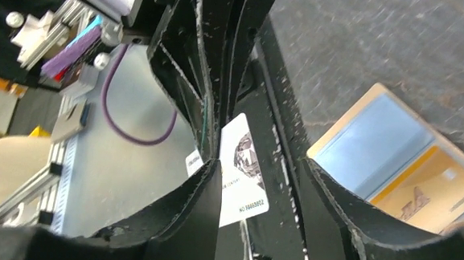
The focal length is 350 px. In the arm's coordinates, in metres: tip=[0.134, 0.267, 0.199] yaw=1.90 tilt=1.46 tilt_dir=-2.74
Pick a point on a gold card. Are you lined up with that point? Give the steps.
Gold card: at (434, 191)
Where the gripper would land if lowered vertically: (395, 245)
Gap right in the picture ~ 0.040 m
Gap up in the picture ~ 0.035 m
Picture right, in the arm's axes = (cos(yaw), sin(yaw)) = (cos(1.90), sin(1.90)) = (-0.323, 0.946)
Picture up, in the arm's axes = (-sin(yaw), cos(yaw)) = (-0.946, -0.323)
Move = gap right * picture right + gap up * picture up = 0.040 * (-0.323, 0.946) + 0.035 * (-0.946, -0.323) = (-0.046, 0.027) m
Target = tip + move = (0.134, 0.267) + (-0.046, 0.027) = (0.088, 0.294) m
Distance to move = sqrt((-0.046)**2 + 0.027**2) = 0.053 m
Lined up (within 0.02 m)? 0.053 >= 0.02, so no
